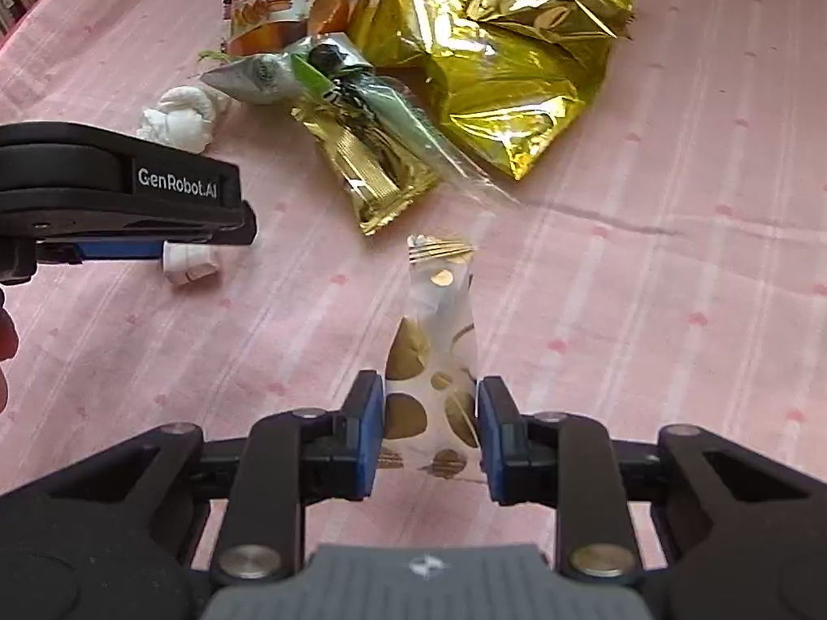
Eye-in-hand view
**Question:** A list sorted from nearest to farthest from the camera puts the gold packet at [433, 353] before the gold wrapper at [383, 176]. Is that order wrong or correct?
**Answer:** correct

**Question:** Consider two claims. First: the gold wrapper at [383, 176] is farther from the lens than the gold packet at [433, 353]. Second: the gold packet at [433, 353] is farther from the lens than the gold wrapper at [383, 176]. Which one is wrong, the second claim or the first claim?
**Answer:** the second claim

